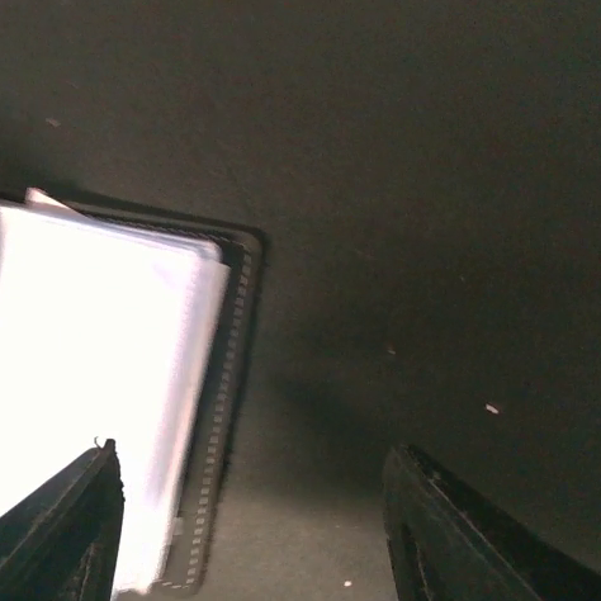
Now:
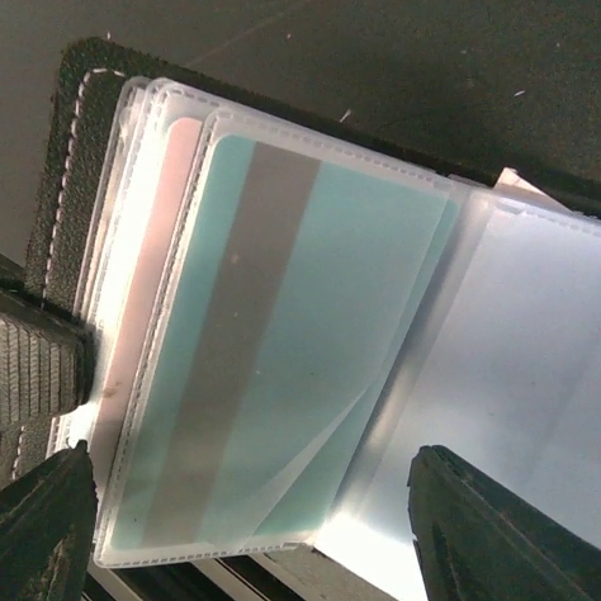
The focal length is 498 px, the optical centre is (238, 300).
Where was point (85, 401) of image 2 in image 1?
out of view
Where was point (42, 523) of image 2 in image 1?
on the gripper
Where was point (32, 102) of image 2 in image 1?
out of view
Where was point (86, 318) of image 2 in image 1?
out of view
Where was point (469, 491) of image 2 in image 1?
on the gripper
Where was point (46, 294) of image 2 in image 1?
out of view
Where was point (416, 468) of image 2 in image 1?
on the gripper
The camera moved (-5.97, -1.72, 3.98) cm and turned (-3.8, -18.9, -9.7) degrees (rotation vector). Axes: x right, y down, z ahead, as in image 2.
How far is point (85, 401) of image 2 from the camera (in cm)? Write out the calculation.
Same point in image 1: out of view, so can't triangulate
Estimated depth ≈ 9.1 cm
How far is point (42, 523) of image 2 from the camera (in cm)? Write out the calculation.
Same point in image 1: it moves with the camera, so can't triangulate
Estimated depth ≈ 7.2 cm
